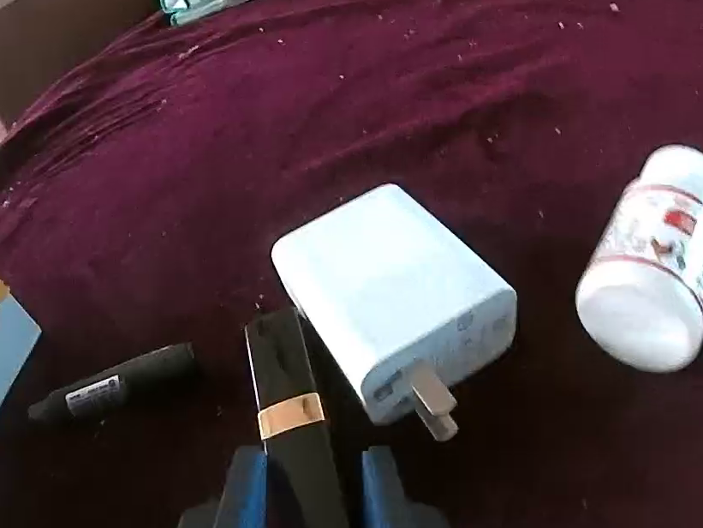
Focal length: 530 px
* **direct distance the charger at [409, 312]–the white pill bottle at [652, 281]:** 6.0 centimeters
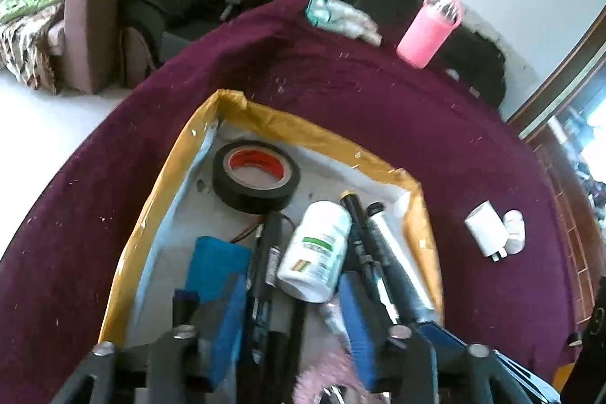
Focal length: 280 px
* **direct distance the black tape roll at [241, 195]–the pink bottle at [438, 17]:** 55.6 centimeters
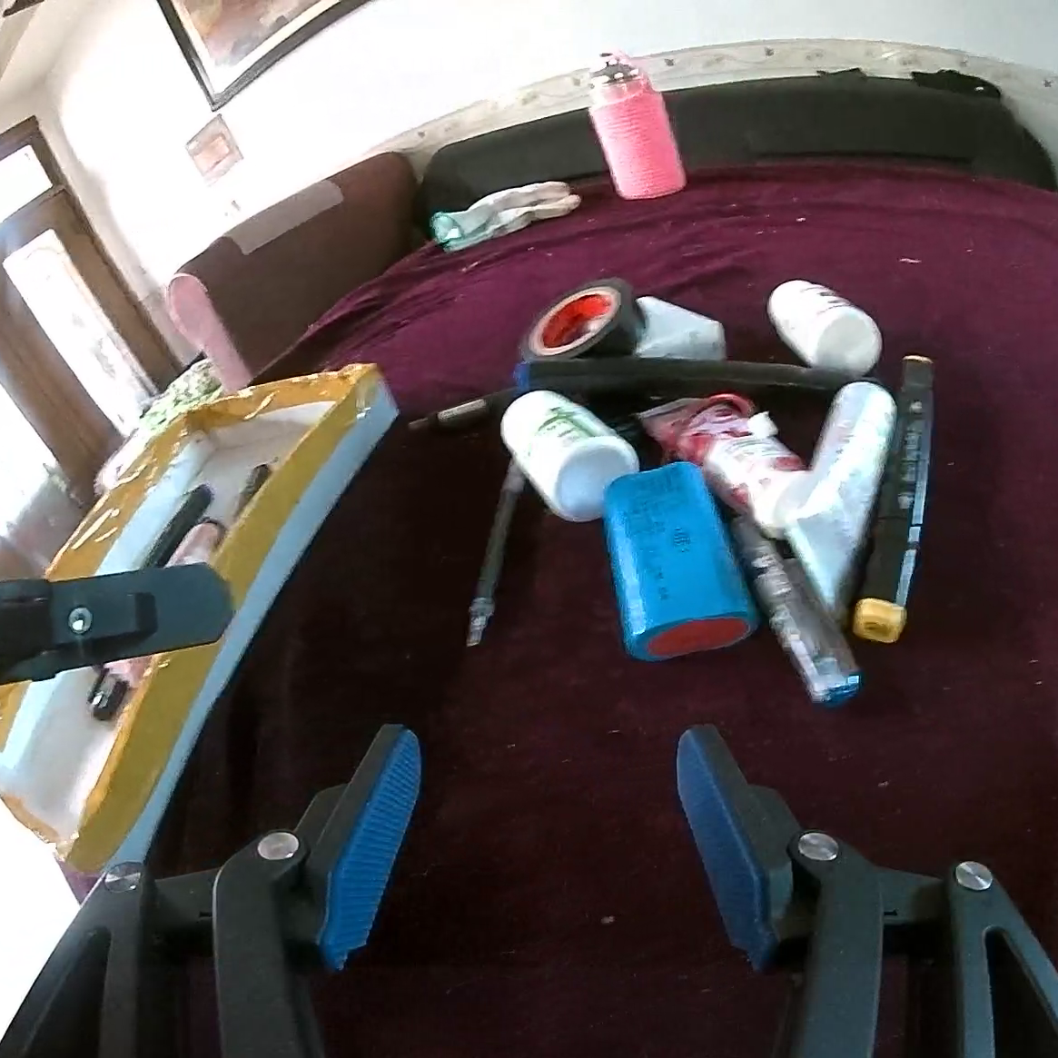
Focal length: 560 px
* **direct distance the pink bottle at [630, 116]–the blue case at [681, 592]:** 57.3 centimeters
